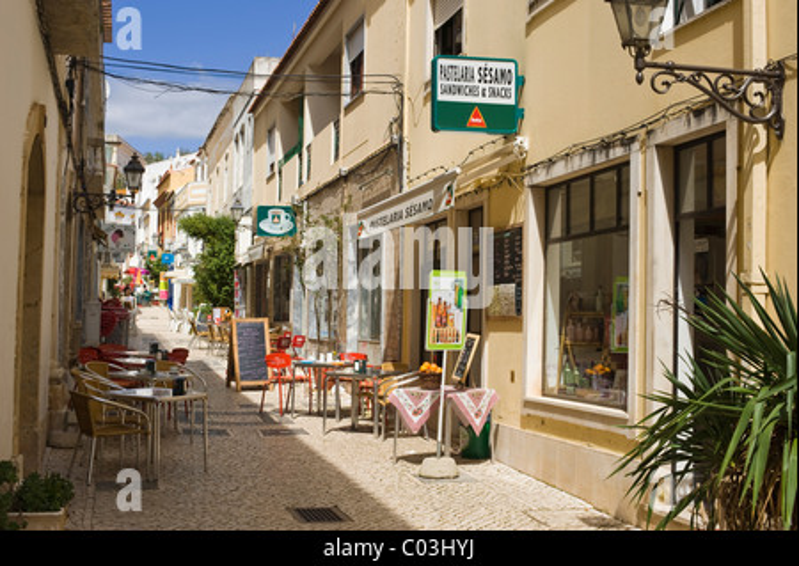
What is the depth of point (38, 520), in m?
5.551
